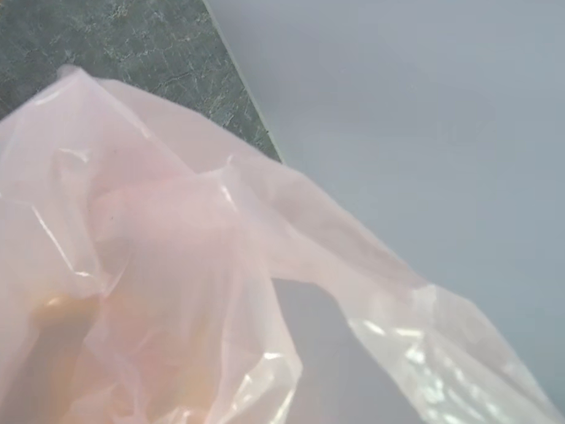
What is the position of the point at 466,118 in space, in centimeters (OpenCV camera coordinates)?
(16.9, -8.1, 48.8)

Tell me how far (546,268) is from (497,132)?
0.148 metres

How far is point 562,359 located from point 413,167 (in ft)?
0.875

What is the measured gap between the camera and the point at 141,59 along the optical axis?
0.403m

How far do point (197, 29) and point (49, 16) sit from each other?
7.25 inches

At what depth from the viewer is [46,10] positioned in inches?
13.01

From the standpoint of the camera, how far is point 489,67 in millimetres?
466

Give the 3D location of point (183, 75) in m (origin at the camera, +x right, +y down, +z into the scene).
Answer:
(-0.108, -0.135, 0.446)

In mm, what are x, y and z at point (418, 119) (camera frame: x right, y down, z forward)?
(131, -85, 502)

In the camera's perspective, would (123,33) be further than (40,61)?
Yes

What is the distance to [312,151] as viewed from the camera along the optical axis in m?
0.549

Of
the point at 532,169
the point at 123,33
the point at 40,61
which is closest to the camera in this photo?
the point at 40,61

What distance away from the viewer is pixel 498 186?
50.3cm

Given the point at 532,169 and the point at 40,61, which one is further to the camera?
the point at 532,169

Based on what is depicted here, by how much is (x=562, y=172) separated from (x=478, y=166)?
6.4 cm

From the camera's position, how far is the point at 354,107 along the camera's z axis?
51.5 cm

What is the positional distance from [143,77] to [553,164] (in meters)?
0.393

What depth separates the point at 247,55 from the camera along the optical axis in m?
0.527

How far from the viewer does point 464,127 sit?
49.1 cm

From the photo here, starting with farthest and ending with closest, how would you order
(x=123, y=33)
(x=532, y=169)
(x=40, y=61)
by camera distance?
(x=532, y=169) → (x=123, y=33) → (x=40, y=61)

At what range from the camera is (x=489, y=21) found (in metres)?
0.454

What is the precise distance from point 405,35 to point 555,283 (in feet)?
0.945
